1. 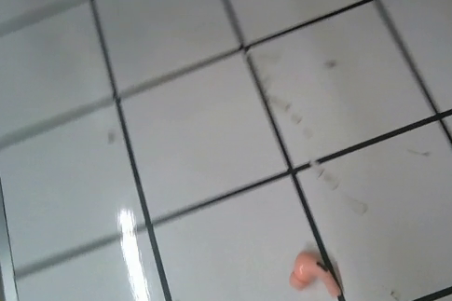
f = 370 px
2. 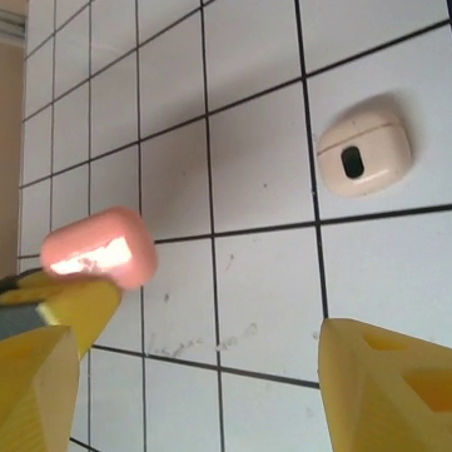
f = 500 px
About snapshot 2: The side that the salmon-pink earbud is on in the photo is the left.
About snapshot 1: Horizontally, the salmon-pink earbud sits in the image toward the right.
